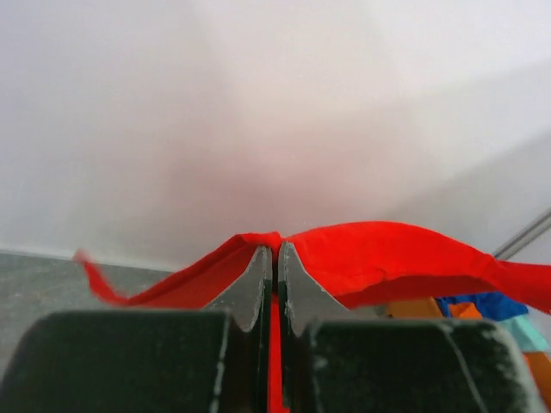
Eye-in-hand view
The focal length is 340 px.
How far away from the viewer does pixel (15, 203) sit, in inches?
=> Somewhere near 22 inches.
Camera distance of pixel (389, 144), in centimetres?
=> The depth is 60 centimetres.
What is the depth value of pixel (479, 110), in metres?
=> Somewhere near 0.58 metres.
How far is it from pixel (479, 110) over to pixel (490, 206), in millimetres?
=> Close to 295 millimetres.
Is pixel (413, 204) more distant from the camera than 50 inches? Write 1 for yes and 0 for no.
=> 0
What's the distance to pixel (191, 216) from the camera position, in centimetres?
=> The depth is 65 centimetres.
